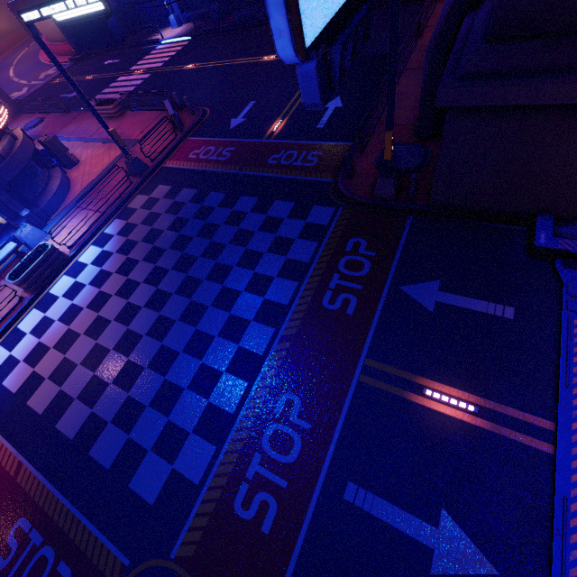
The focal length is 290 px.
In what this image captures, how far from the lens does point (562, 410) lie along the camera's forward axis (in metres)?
6.32

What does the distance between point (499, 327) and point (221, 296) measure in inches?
335

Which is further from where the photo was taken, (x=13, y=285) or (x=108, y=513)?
(x=13, y=285)

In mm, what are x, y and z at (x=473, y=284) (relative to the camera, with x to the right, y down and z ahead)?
(5383, -118, 8383)

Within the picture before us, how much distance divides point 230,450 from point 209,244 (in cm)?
775

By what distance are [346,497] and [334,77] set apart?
8175mm

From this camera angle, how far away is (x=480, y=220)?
31.1ft

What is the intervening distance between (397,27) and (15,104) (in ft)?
129

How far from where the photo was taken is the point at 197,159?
16031 millimetres

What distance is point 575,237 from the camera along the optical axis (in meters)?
8.18

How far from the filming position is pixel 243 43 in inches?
957

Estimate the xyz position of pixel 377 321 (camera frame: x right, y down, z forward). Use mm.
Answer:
(2619, 970, 8508)

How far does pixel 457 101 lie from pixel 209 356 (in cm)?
967

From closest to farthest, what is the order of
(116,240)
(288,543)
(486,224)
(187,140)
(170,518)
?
(288,543) → (170,518) → (486,224) → (116,240) → (187,140)

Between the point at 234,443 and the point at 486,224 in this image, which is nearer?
the point at 234,443

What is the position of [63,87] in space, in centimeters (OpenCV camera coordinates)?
(-2423, -2171, 3108)

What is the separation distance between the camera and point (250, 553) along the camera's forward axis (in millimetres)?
6387

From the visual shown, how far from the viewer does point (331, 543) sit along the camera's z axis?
6.14 metres

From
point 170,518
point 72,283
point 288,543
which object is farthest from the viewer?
point 72,283

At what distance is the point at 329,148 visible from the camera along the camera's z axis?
13.6m

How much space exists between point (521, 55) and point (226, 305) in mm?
9933

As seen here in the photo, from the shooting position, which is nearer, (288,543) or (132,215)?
(288,543)

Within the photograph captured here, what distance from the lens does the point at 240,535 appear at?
21.6ft
